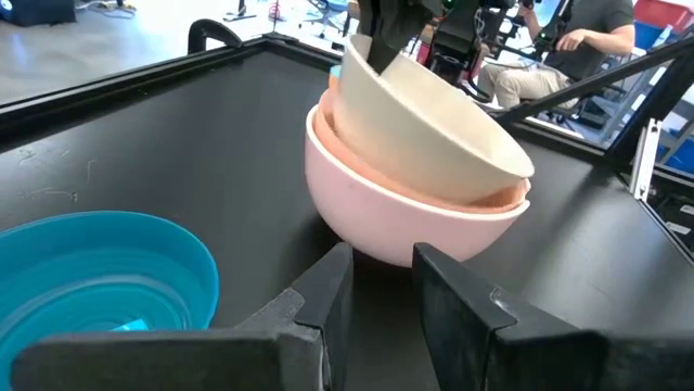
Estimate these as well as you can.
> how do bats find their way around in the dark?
most bats use echolocation, making high-pitched calls and listening for the echoes.
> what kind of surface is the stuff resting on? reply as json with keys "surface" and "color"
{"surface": "flat tabletop", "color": "black"}
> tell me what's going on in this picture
a robot gripper is holding a cream bowl that's tilted inside an orange one and a pink one, over a black table. a blue-green dish sits off to the left, and another pair of black gripper fingers is in the foreground. behind the table there's a room with a seated person and some equipment.
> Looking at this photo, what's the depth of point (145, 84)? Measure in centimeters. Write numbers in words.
forty-five centimetres
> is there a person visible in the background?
yes, someone is sitting in the background near the top right.
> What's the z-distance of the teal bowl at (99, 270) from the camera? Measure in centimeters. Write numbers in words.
twenty-one centimetres
